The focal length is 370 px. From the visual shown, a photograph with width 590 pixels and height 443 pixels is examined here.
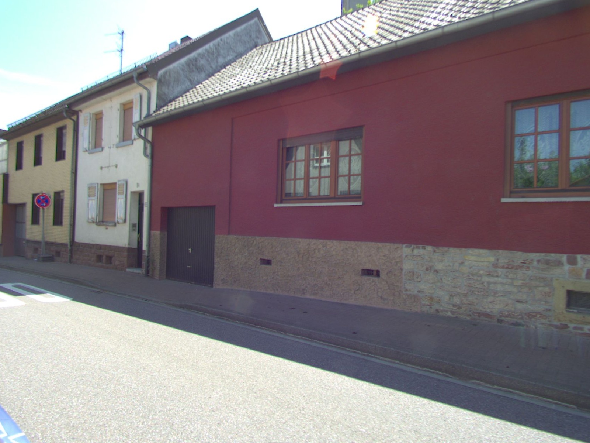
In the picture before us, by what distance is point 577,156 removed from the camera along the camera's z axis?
5.37m

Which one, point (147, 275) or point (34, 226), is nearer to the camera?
point (147, 275)

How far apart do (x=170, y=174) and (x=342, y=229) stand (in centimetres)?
586

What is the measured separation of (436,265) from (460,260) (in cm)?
40

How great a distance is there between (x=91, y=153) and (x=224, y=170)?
756 centimetres

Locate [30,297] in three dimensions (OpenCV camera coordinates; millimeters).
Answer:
(-6027, 1680, 8111)

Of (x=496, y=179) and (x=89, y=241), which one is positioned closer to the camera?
(x=496, y=179)

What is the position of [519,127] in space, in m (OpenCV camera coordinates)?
(3.46, -1.42, 5.86)

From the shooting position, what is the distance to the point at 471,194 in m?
5.99

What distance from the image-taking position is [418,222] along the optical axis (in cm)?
649

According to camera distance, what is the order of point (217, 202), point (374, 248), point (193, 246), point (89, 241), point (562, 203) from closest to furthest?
point (562, 203) < point (374, 248) < point (217, 202) < point (193, 246) < point (89, 241)

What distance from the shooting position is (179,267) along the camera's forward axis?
10593mm

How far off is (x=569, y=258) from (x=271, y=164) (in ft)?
18.6

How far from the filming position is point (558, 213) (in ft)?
17.5

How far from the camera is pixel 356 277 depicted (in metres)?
7.07

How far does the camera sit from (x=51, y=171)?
52.1ft

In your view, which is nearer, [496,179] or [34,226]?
[496,179]

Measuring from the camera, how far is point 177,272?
10.7 meters

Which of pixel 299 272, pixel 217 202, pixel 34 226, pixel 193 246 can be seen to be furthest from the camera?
pixel 34 226

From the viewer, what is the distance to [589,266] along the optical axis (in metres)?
5.11

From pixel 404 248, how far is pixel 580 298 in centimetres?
247

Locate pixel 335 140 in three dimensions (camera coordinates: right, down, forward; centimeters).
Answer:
(82, -163, 761)

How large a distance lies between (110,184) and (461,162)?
38.7ft
